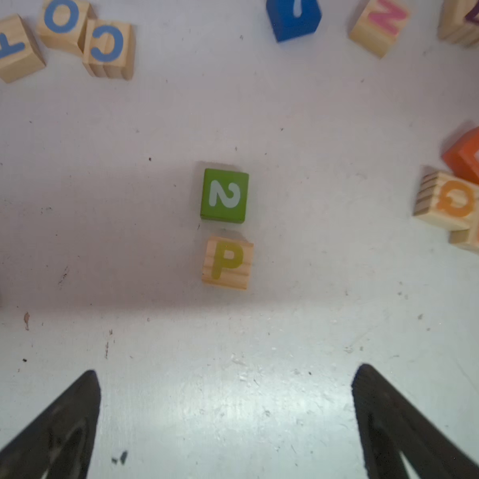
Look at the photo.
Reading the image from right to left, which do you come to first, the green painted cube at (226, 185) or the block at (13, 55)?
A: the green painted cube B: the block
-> A
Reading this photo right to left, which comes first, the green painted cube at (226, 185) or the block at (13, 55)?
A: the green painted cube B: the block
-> A
